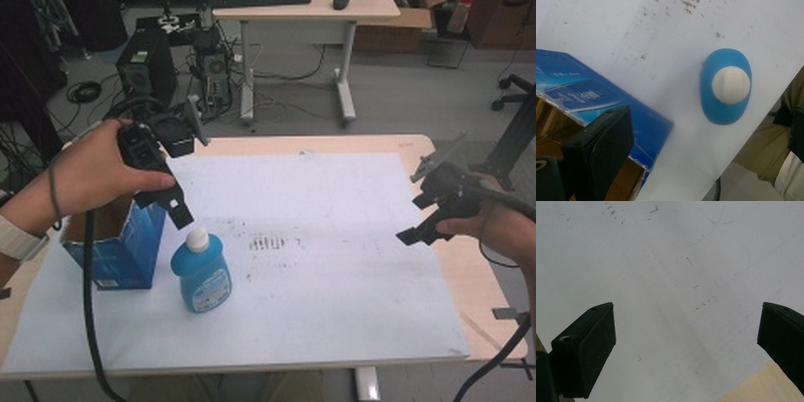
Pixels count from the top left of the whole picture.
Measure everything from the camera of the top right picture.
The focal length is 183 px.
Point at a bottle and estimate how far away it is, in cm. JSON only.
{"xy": [727, 91], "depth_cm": 15.3}
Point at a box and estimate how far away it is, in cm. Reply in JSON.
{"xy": [578, 98], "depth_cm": 22.4}
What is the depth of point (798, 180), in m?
0.454
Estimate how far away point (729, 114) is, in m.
0.180
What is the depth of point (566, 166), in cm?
6.1
